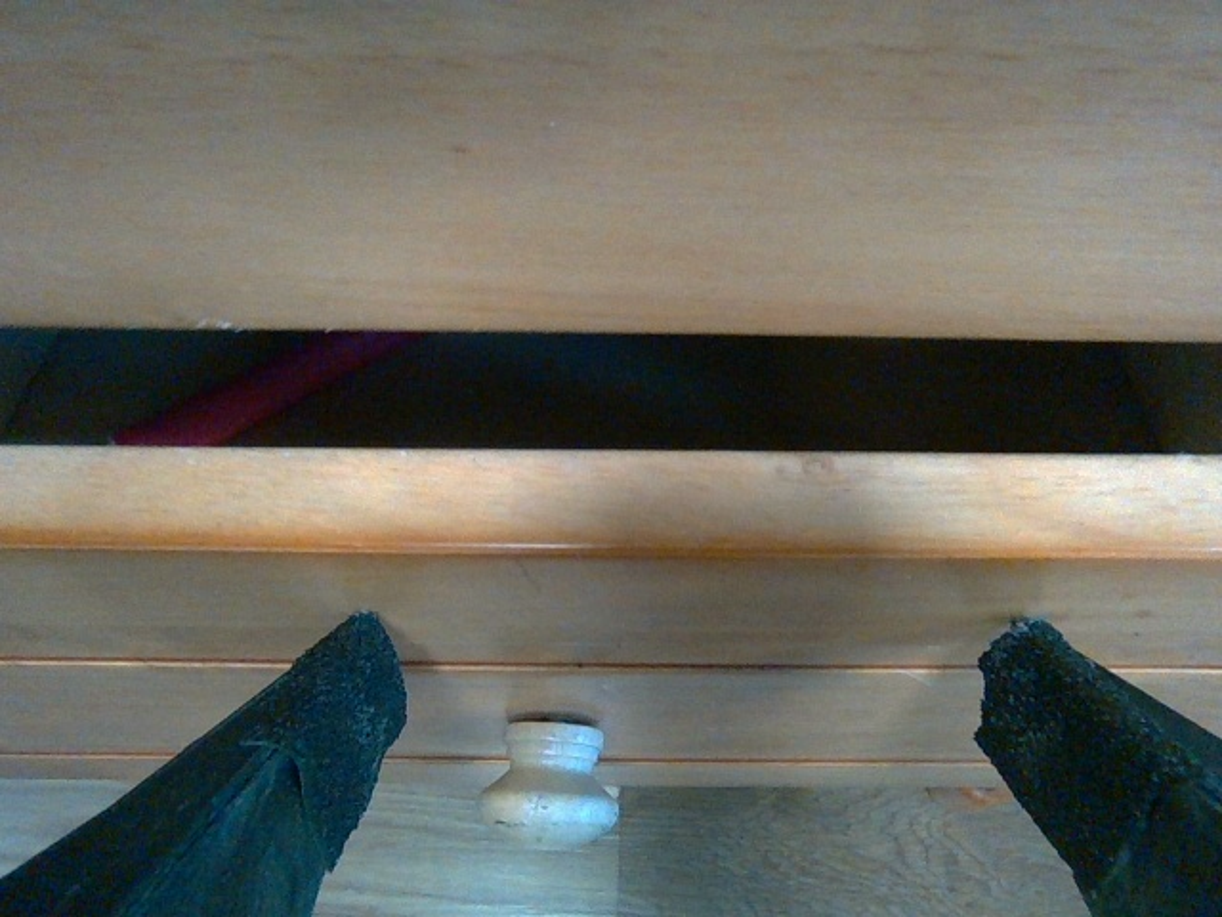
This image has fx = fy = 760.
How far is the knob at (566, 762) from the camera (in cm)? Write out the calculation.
Actual size ≈ 1.9 cm
Edge pixels: (536, 842), (583, 719)
Size in pixels = √((583 - 536)² + (842 - 719)²) = 132 px
Depth = focal length × actual size / size in pixels = 760 × 1.9 / 132 = 10.9 cm
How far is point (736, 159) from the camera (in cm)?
7.1
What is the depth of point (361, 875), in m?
0.43
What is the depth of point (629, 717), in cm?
12.6
